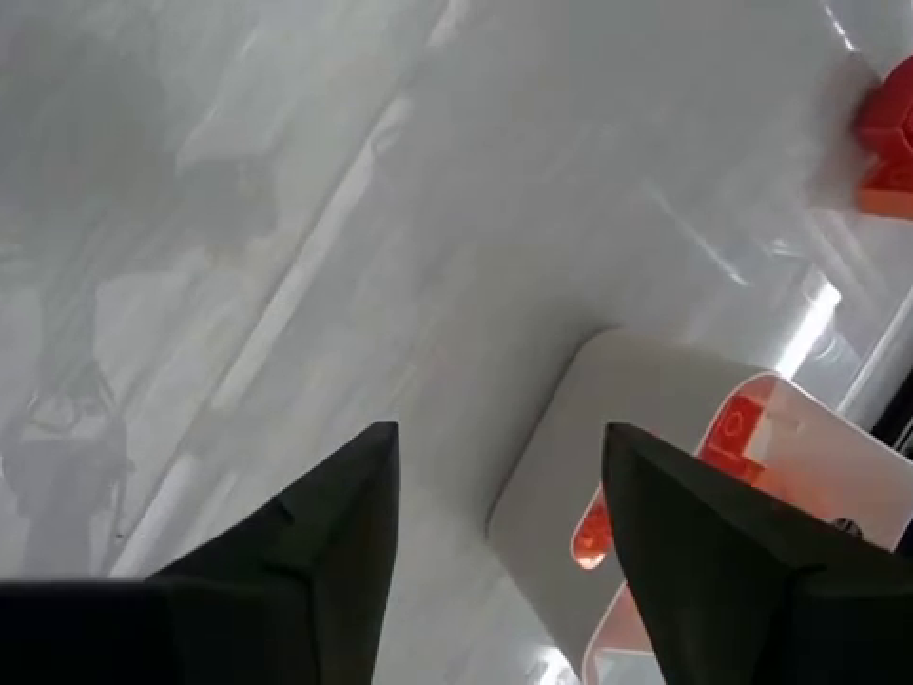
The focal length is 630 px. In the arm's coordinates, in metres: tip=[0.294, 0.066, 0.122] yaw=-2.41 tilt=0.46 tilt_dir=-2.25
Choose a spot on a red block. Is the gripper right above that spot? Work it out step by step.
Red block: pixel (906, 105)
Where the gripper would land: (310, 301)
Error right in the image ≈ 0.314 m
Error up in the image ≈ 0.077 m
Image right, in the arm's axes = (cos(yaw), sin(yaw)) = (cos(-2.41), sin(-2.41)) = (-0.744, -0.668)
Image up, in the arm's axes = (-sin(yaw), cos(yaw)) = (0.668, -0.744)
Move = error right × image right + error up × image up = 0.314 × (-0.744, -0.668) + 0.077 × (0.668, -0.744) = (-0.182, -0.267) m
Goal = tip + move = (0.294, 0.066) + (-0.182, -0.267) = (0.112, -0.201) m
Distance to move = √((-0.182)² + (-0.267)²) = 0.323 m
Lined up (within 0.02 m)? 0.323 ≥ 0.02, so no
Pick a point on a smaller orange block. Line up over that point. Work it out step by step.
Smaller orange block: pixel (906, 189)
Where the gripper would land: (310, 301)
Error right in the image ≈ 0.320 m
Error up in the image ≈ 0.035 m
Image right, in the arm's axes = (cos(yaw), sin(yaw)) = (cos(-2.41), sin(-2.41)) = (-0.744, -0.668)
Image up, in the arm's axes = (-sin(yaw), cos(yaw)) = (0.668, -0.744)
Move = error right × image right + error up × image up = 0.320 × (-0.744, -0.668) + 0.035 × (0.668, -0.744) = (-0.215, -0.240) m
Goal = tip + move = (0.294, 0.066) + (-0.215, -0.240) = (0.079, -0.174) m
Distance to move = √((-0.215)² + (-0.240)²) = 0.322 m
Lined up already (within 0.02 m)? 0.322 ≥ 0.02, so no
